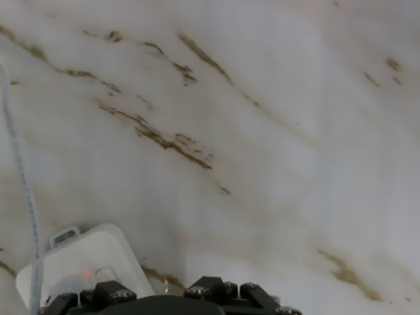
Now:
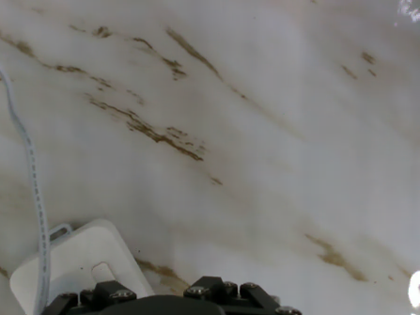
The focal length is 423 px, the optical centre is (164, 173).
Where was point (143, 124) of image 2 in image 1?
[151, 130]
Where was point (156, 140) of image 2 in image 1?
[164, 147]
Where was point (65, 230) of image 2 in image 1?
[73, 233]
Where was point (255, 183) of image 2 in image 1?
[265, 194]
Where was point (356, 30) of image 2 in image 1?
[380, 35]
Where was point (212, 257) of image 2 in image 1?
[219, 267]
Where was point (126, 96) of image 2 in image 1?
[135, 101]
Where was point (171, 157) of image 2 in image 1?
[179, 164]
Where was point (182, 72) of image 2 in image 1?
[193, 78]
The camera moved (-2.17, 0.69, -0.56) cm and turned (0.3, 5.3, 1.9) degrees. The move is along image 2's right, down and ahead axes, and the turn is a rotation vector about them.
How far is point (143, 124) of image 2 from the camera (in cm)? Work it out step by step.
Same point in image 1: (151, 130)
Lens distortion: small
With the camera's turn undone = (151, 130) rotated by (-0.3, -5.3, -1.9) degrees = (110, 133)
Shift in x = 110 - 143 = -33 px
Pixels from centre = 110 - 164 = -54 px
Depth = (focal length * move right - pixels from centre * move ahead) / shift = (423 * (-2.17) - (-54) * (-0.56)) / (-33) = (-917.91 - 30.24) / (-33) = -948.15 / (-33) = 28.7 cm
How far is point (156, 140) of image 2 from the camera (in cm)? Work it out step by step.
Same point in image 1: (164, 147)
Lens distortion: small
With the camera's turn undone = (164, 147) rotated by (-0.3, -5.3, -1.9) degrees = (124, 150)
Shift in x = 124 - 156 = -32 px
Pixels from centre = 124 - 164 = -40 px
Depth = (focal length * move right - pixels from centre * move ahead) / shift = (423 * (-2.17) - (-40) * (-0.56)) / (-32) = (-917.91 - 22.4) / (-32) = -940.31 / (-32) = 29.4 cm
